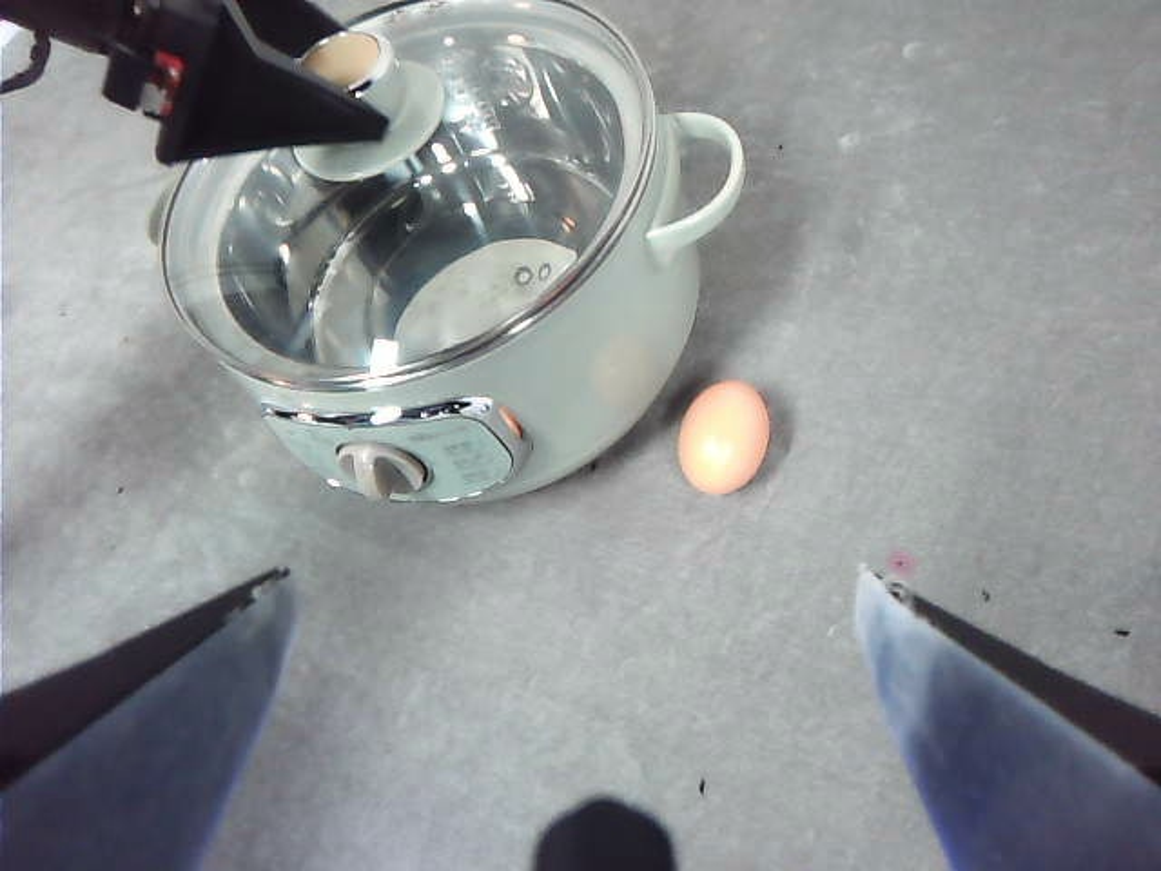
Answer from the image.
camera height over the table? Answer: 0.380 m
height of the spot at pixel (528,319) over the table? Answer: 0.129 m
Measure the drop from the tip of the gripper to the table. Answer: 0.254 m
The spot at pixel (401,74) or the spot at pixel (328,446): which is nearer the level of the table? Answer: The spot at pixel (328,446)
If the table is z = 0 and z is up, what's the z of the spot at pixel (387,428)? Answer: 0.111 m
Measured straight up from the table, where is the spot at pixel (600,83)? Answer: 0.123 m
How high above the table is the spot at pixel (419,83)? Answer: 0.172 m
